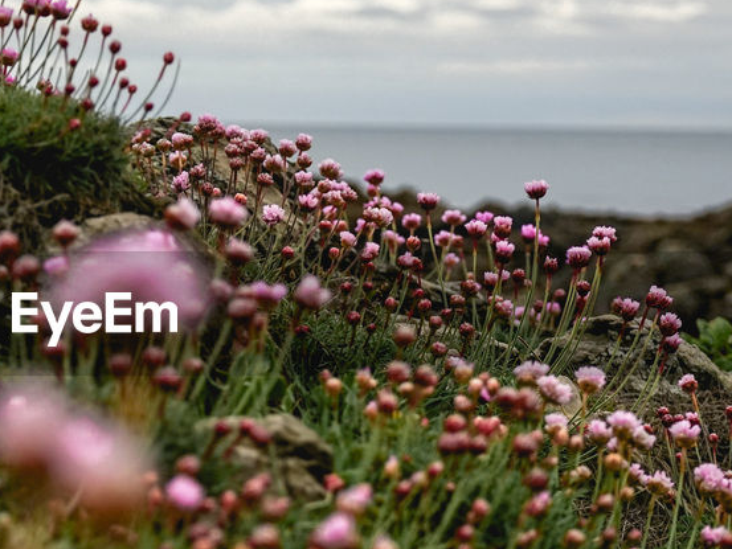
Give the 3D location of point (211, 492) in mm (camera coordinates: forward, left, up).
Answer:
(4038, 508, -718)

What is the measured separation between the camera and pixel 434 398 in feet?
19.5

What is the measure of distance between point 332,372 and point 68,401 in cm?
219

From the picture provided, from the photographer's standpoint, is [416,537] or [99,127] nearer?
[416,537]

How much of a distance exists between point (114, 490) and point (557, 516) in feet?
6.85

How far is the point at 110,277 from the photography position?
14.2 ft

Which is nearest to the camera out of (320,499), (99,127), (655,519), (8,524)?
(8,524)

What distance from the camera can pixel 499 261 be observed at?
6.02 m

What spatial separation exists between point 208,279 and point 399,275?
74.8 inches

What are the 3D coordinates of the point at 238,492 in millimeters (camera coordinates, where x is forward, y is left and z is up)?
(4033, 416, -715)

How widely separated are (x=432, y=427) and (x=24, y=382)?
1.82 m

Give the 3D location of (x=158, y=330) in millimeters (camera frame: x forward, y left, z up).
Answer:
(4563, 771, -206)

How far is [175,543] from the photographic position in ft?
11.8

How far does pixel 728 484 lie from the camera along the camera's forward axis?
4955 mm

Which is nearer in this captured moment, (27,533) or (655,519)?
(27,533)

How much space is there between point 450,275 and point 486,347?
9.63m

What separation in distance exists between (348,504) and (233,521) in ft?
1.74

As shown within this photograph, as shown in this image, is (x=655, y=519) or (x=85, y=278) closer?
(x=85, y=278)

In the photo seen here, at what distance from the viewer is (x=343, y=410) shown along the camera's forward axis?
16.6ft

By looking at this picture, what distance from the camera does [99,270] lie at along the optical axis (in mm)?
4365

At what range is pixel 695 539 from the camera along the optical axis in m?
6.12

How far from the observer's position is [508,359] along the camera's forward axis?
6.83 metres

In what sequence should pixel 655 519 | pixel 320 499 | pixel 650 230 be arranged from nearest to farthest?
pixel 320 499 < pixel 655 519 < pixel 650 230
